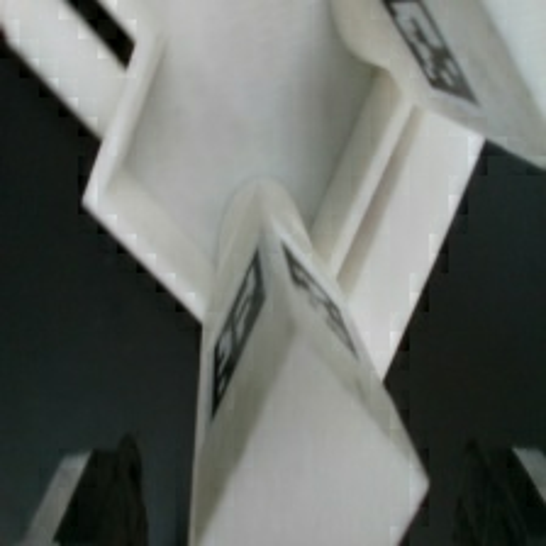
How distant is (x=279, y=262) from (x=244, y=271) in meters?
0.017

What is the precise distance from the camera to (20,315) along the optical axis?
14.5 centimetres

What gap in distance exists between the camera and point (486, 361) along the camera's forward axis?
6.84 inches

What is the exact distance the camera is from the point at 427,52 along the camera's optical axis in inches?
3.31

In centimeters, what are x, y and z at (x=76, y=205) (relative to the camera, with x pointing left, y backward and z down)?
(7.2, -14.0, -1.3)

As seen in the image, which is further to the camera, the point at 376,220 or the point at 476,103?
the point at 376,220

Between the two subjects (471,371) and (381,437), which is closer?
(381,437)

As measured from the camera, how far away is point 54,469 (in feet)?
0.522

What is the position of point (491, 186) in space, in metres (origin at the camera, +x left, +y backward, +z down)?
(-0.087, -0.157, -0.019)

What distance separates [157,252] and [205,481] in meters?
0.058

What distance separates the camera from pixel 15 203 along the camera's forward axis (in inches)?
5.40

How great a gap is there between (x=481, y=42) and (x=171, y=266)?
0.089 meters

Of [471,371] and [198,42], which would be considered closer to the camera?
[198,42]

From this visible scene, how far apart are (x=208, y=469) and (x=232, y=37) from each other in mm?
89

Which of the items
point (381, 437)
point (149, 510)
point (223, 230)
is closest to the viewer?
point (381, 437)

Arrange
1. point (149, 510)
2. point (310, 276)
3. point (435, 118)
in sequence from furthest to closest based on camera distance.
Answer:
point (149, 510) > point (435, 118) > point (310, 276)

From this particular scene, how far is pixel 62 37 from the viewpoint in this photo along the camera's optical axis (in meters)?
0.112

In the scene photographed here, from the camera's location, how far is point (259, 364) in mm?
70

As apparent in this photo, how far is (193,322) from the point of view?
0.154 meters

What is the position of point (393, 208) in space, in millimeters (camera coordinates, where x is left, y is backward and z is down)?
(-37, -122, -11)

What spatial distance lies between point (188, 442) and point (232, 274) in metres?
0.072

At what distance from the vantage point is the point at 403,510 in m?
0.069

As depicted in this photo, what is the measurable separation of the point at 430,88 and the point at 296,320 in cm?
5.6
